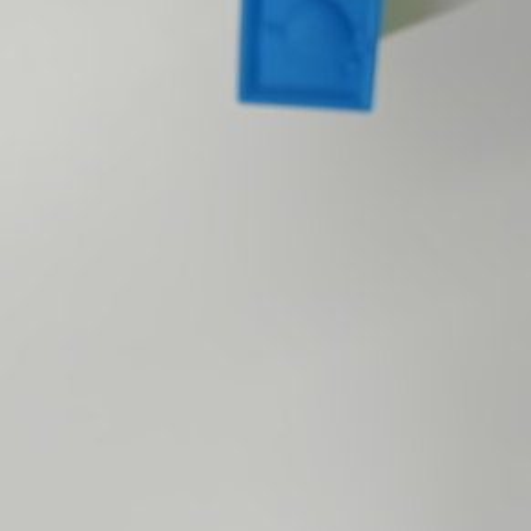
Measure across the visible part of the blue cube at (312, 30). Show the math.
Physical span ≈ 5.2 cm
Edges: (242, 26), (378, 34)
Span in the image = sqrt((378 - 242)^2 + (34 - 26)^2) = 136 px
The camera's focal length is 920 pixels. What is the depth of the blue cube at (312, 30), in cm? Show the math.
Distance = focal length * physical span / span in the image = 920 * 5.2 / 136 = 35.2 cm
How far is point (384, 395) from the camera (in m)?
0.517
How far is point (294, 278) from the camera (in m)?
0.496
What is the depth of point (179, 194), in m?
0.483
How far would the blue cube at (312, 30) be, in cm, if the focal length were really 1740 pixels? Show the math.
Distance = focal length * physical span / span in the image = 1740 * 5.2 / 136 = 66.5 cm
